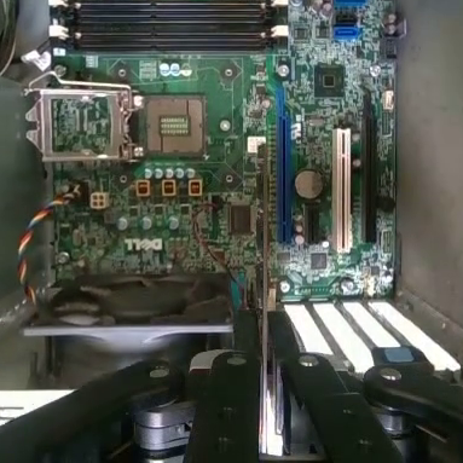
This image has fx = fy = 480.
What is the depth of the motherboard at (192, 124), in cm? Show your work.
Physical size ≈ 24.7 cm
Opposite edges: (37, 121), (394, 130)
Size in the image = √((394 - 37)² + (130 - 121)²) = 357 px
Depth = focal length · physical size / size in the image = 480 · 24.7 / 357 = 33.2 cm
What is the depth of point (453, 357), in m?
0.253
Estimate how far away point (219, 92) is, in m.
0.340
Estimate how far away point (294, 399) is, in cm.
10.3
